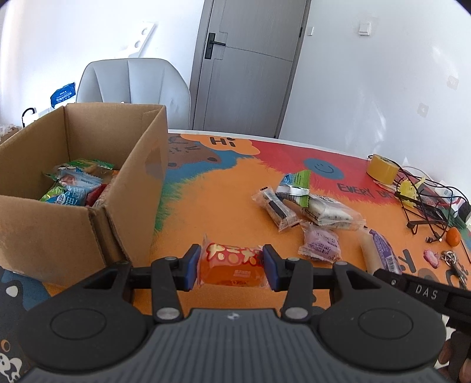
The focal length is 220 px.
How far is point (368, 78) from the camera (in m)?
0.87
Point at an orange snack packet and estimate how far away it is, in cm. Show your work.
Pixel: (231, 266)
Endpoints: (231, 286), (233, 246)
Apparent size = sqrt((233 - 231)^2 + (286 - 246)^2) = 40 px
True size: about 2.5 cm
Depth = focal length * true size / apparent size = 220 * 2.5 / 40 = 13.8 cm
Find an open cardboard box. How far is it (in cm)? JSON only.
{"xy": [123, 188], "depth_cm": 11.5}
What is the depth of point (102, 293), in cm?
6.2
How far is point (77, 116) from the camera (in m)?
0.23
